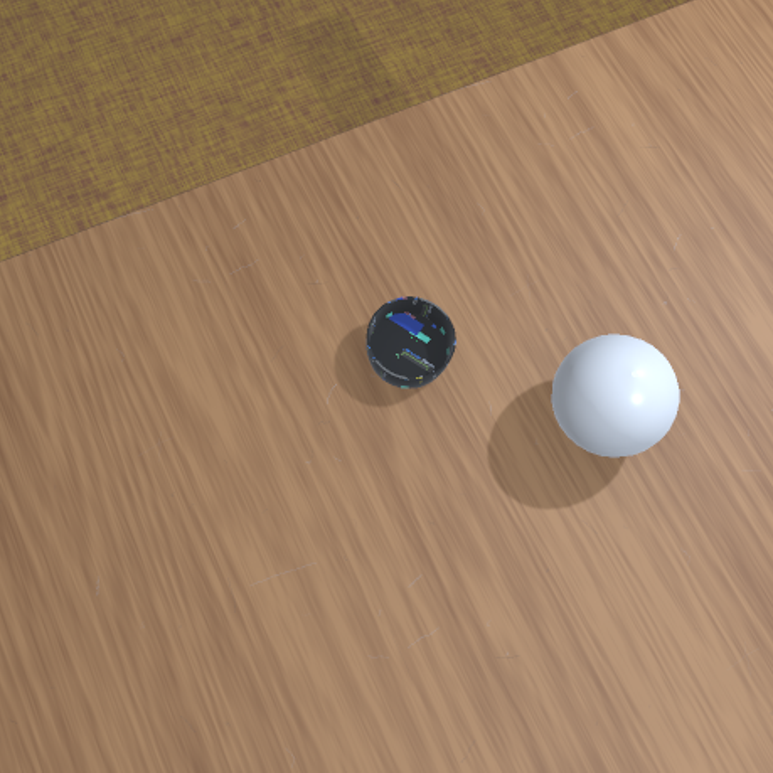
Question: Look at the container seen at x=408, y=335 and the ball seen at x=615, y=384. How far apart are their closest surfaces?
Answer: Approximately 5.7 cm.

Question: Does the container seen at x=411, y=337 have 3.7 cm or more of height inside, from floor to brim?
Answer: Nope.

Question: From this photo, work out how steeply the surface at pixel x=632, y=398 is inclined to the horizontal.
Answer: Approximately 22 deg.

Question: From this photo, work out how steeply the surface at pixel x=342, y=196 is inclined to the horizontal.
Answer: Approximately 0 deg.

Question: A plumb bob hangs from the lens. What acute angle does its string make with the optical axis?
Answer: Approximately 20 deg.

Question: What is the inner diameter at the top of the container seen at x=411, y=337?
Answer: Approximately 4.8 cm.

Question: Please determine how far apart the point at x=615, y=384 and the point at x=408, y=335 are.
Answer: Approximately 12.6 cm.

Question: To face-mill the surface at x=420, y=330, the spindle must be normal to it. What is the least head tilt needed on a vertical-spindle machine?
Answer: Approximately 0 deg.

